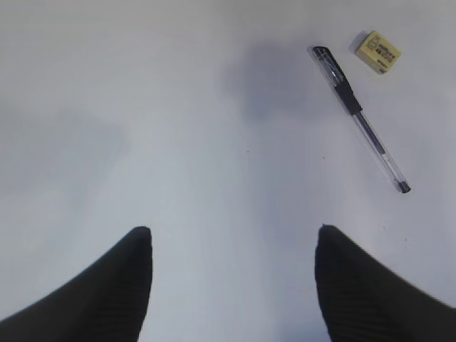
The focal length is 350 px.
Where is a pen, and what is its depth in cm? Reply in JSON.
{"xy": [360, 117], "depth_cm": 31.3}
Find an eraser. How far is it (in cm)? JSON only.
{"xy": [377, 52], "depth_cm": 30.5}
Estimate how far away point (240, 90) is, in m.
0.307
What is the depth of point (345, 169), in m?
0.313
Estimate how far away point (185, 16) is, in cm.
30.4
